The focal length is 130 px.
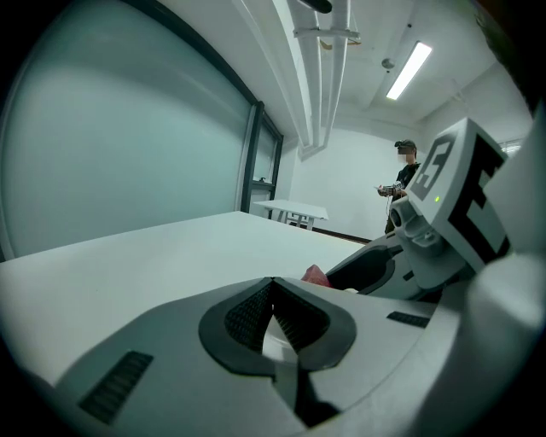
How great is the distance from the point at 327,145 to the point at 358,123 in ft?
3.353

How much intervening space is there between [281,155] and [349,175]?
169.2cm

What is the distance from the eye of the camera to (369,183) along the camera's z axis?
248.5cm

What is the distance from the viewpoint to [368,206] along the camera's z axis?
2585mm

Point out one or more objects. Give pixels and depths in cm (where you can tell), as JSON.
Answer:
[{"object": "person", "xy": [403, 182]}, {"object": "meat", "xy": [316, 275], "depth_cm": 12.9}]

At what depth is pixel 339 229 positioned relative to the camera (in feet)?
9.560

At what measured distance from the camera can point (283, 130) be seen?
1699 millimetres

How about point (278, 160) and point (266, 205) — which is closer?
point (266, 205)

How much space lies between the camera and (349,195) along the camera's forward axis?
105.95 inches

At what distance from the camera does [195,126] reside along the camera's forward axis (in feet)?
2.124

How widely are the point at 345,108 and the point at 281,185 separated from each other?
258.9cm

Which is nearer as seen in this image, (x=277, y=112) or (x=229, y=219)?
(x=229, y=219)

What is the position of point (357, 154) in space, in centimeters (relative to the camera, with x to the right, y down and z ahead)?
(191.2, -141.6, 245.3)

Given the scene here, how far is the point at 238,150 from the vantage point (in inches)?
44.95

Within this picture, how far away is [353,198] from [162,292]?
3.292 m

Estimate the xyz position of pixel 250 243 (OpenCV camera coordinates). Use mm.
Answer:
(-56, 67, 323)

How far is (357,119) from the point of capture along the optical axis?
2266mm

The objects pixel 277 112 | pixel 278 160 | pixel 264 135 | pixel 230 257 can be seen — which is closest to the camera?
pixel 230 257
